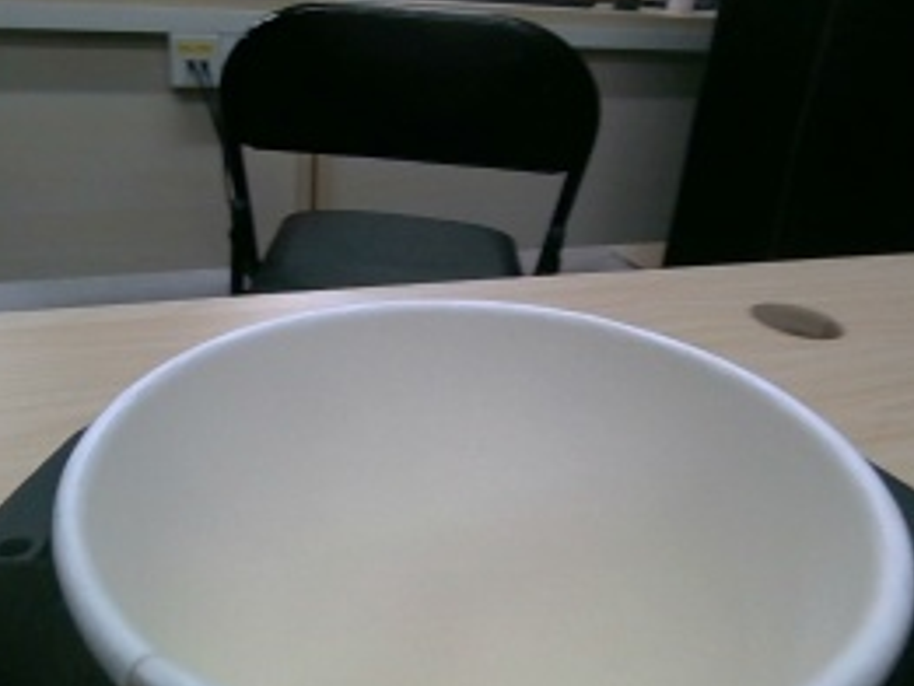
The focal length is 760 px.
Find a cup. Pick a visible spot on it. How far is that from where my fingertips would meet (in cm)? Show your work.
Where the fingertips would meet: pixel (431, 449), depth ≈ 11.2 cm
Cup: pixel (474, 565), depth ≈ 11.8 cm
Ahead = object depth − fingertip depth = 11.8 − 11.2 = 0.6 cm
Right of the fingertips ≈ 0.7 cm
Down from the fingertips ≈ 1.8 cm
Straight-line distance = √(ahead² + right² + down²) = √(0.6² + 0.7² + 1.8²) = 2.0 cm
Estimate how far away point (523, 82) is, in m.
0.82
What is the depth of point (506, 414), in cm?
11.4
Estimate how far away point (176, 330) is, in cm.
37.4
